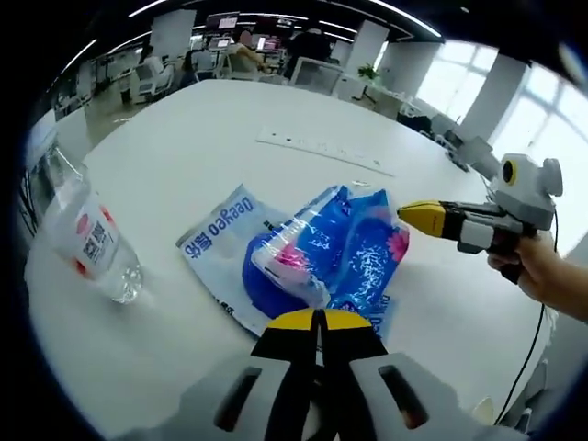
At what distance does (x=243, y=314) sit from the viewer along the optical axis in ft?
0.464

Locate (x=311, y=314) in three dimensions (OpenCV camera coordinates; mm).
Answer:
(0, 48, 99)

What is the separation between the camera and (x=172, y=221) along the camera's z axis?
18.6cm

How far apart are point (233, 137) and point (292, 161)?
134 millimetres

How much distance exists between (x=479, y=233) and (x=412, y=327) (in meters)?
0.130

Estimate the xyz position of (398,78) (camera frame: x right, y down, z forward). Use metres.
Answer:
(2.255, -3.903, 3.656)

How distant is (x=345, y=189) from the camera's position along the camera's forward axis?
8.02 inches

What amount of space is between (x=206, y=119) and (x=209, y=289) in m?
0.403

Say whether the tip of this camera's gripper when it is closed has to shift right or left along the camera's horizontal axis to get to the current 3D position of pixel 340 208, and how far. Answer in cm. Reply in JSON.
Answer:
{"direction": "right", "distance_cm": 3.0}

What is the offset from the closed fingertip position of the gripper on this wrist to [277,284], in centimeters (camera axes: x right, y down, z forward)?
(-2.5, -0.5, 2.4)

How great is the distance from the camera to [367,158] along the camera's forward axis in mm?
409

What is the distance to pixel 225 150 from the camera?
295mm

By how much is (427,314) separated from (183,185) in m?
0.371

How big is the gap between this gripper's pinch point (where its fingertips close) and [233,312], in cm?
6.7

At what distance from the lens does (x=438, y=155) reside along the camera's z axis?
2.280ft

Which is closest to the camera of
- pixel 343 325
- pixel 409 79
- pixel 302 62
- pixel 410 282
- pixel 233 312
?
pixel 343 325

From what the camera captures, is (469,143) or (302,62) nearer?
(302,62)

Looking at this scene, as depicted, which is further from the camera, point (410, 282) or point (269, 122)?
point (269, 122)

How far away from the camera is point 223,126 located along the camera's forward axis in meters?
0.348

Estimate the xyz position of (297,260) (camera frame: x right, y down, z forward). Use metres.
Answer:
(-0.012, 0.026, 0.150)

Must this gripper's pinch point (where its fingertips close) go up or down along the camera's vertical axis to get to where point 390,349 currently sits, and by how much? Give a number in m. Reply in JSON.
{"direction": "down", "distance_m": 0.078}

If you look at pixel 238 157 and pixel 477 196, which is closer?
pixel 238 157

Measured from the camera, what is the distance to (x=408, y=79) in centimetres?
327.0

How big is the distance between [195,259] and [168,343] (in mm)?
87

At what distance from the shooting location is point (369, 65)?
2.438m

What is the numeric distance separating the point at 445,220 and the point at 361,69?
369.9cm

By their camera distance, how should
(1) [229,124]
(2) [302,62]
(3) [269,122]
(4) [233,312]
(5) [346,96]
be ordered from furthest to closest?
(5) [346,96] > (2) [302,62] > (3) [269,122] > (1) [229,124] > (4) [233,312]
